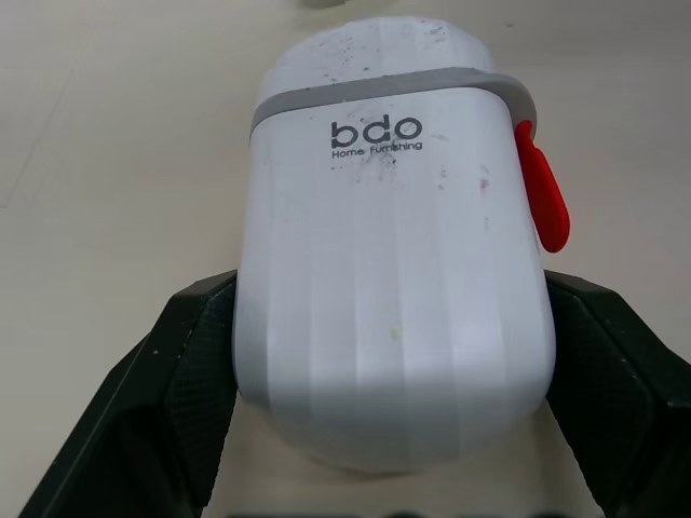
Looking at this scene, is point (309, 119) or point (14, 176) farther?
point (14, 176)

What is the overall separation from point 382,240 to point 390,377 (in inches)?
0.94

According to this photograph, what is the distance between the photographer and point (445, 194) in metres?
0.078

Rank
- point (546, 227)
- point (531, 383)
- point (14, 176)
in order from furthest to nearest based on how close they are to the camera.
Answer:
1. point (14, 176)
2. point (546, 227)
3. point (531, 383)

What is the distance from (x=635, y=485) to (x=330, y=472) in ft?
0.160

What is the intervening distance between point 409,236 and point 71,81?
0.623 ft

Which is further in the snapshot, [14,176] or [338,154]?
[14,176]

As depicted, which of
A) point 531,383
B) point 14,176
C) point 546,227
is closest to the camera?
point 531,383

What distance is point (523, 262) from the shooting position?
7.4 cm

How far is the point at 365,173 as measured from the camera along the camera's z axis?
0.083 metres

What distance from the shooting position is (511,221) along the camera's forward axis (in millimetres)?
77

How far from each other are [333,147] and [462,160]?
1.03 inches

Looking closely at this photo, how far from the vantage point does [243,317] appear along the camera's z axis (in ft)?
0.247

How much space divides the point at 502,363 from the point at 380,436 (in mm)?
22

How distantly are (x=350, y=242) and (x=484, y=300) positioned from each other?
0.025 meters

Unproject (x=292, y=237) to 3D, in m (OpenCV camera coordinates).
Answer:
(-0.010, -0.004, 0.079)

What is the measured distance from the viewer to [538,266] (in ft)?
0.249

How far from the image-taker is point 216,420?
0.252 ft

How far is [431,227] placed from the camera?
0.247 feet

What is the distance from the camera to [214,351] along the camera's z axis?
0.077 meters

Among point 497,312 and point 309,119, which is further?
point 309,119

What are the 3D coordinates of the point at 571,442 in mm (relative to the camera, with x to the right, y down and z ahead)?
(40, 33, 75)

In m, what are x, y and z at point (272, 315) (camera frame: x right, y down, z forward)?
(-0.013, 0.010, 0.072)
